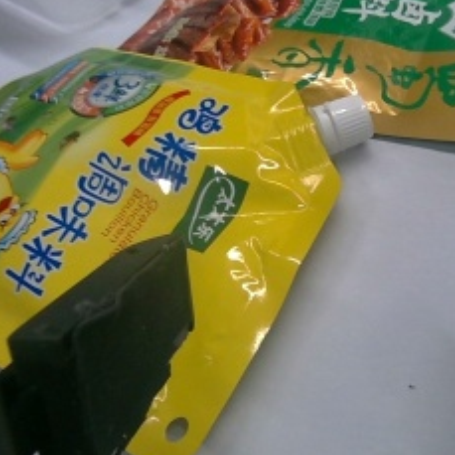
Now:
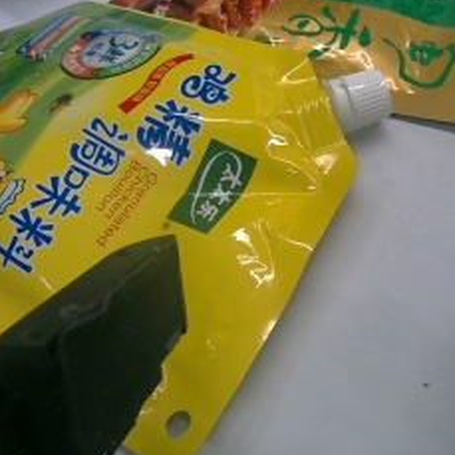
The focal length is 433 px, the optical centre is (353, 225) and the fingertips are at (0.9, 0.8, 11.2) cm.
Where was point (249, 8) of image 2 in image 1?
[241, 45]
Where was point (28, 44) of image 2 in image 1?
[41, 89]
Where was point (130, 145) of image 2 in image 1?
[132, 175]
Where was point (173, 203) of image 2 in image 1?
[173, 226]
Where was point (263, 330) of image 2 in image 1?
[255, 340]
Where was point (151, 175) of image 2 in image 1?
[152, 202]
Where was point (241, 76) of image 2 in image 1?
[233, 107]
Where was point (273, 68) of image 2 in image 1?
[263, 99]
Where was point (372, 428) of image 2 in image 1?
[360, 429]
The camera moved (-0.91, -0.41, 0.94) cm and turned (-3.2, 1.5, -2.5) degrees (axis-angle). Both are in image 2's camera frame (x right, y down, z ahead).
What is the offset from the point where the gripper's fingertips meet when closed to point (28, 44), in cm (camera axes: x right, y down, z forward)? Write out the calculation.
Match in image 1: (41, 89)
Lens distortion: small
Corrected for the turn = (41, 89) rotated by (3.2, -1.5, 2.5) degrees = (24, 45)
Disparity in x = 24 - 28 = -4 px, too small to triangulate
Depth ~ 19.0 cm
Right of the camera ~ -14.4 cm
Down from the camera ~ -8.0 cm
From the fingertips = (right, down, depth) - fingertips = (-14.4, -8.0, 19.0) - (0.9, 0.8, 11.2) = (-15.3, -8.8, 7.8) cm
Between the fingers? no
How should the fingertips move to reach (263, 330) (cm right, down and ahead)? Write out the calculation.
Match in image 1: (255, 340)
Lens distortion: small
Corrected for the turn = (255, 340) rotated by (3.2, -1.5, 2.5) degrees = (240, 311)
Disparity in x = 240 - 263 = -23 px
Pixels from centre = 240 - 353 = -113 px
Depth = (focal length * move right - pixels from centre * move ahead) / disparity = (433 * (-0.91) - (-113) * 0.94) / (-23) = (-394.03 - (-106.22)) / (-23) = -287.81 / (-23) = 12.5 cm
Right of the camera = (x - centre x) * depth / focal length = (263 - 353) * 12.5 / 433 = -2.6 cm
Down from the camera = (y - centre y) * depth / focal length = (330 - 225) * 12.5 / 433 = 3.0 cm
From the fingertips = (right, down, depth) - fingertips = (-2.6, 3.0, 12.5) - (0.9, 0.8, 11.2) = (-3.5, 2.2, 1.3) cm
Between the fingers? no
